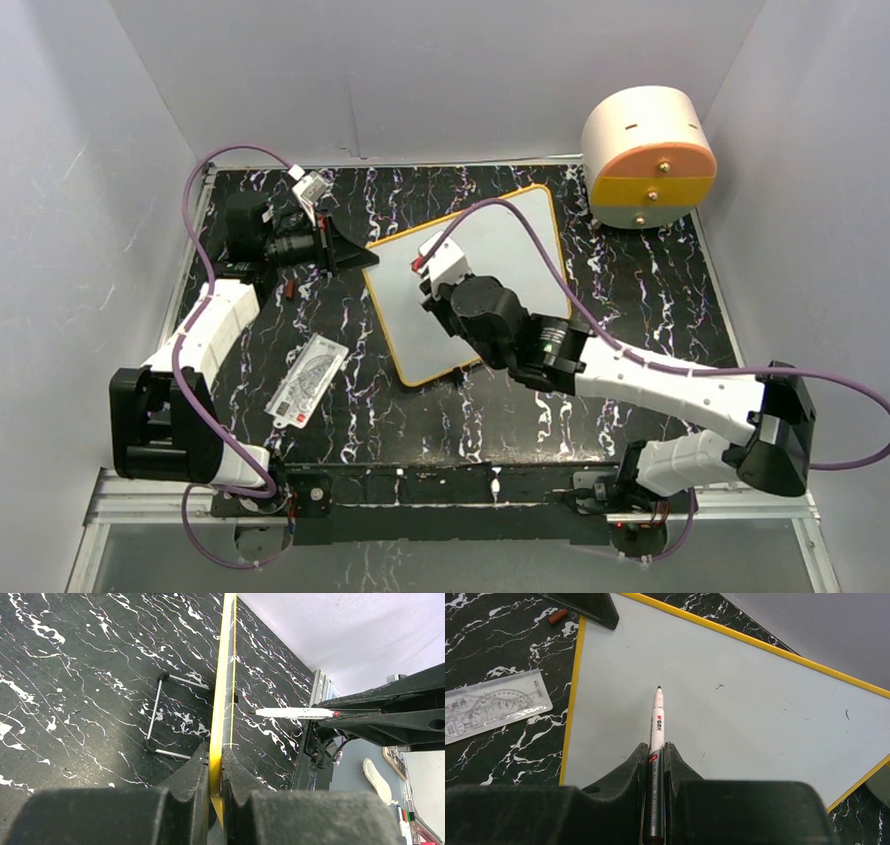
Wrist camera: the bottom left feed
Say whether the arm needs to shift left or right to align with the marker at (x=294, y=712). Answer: Right.
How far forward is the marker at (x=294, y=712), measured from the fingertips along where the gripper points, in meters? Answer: 0.051 m.
